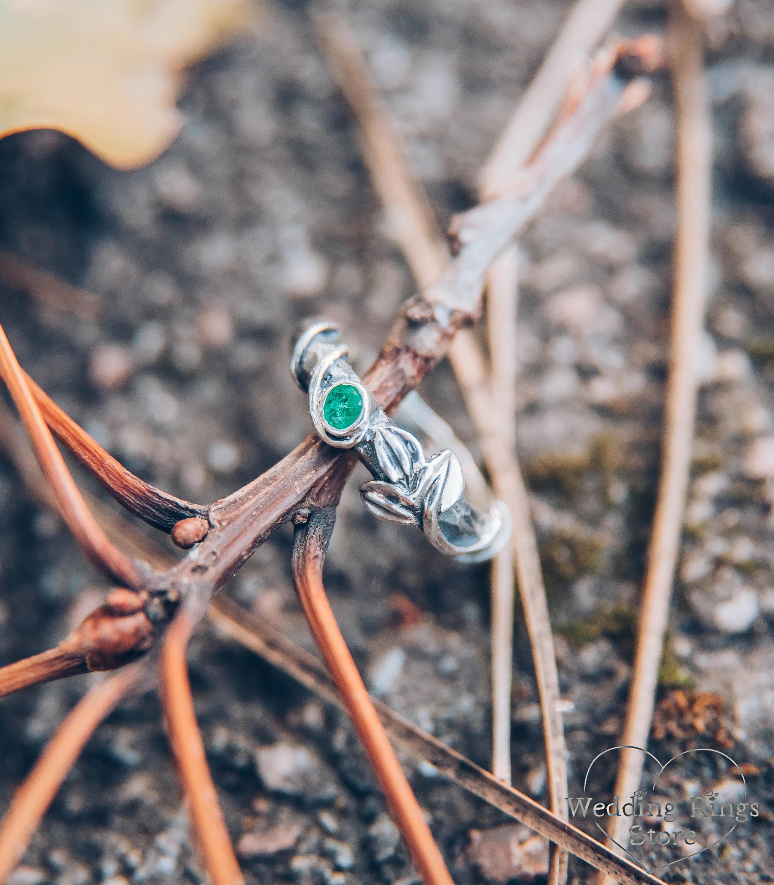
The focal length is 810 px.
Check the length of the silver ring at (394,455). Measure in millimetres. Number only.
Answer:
20
